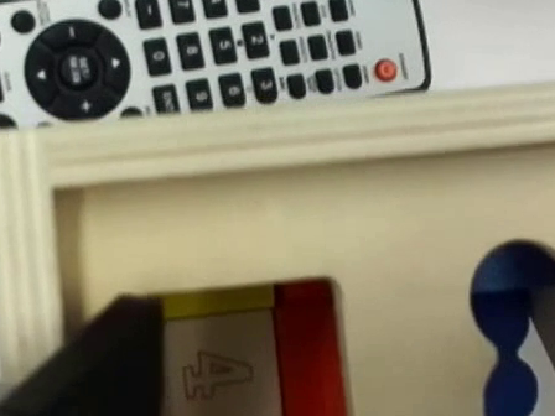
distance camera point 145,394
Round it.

About 0.14 meters.

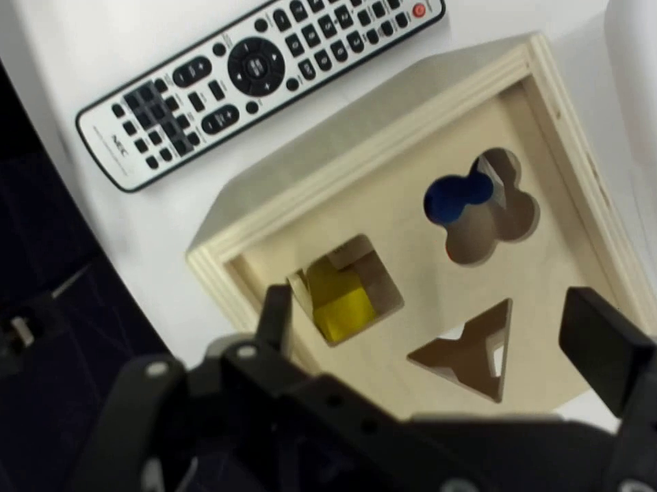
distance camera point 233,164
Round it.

About 0.29 meters.

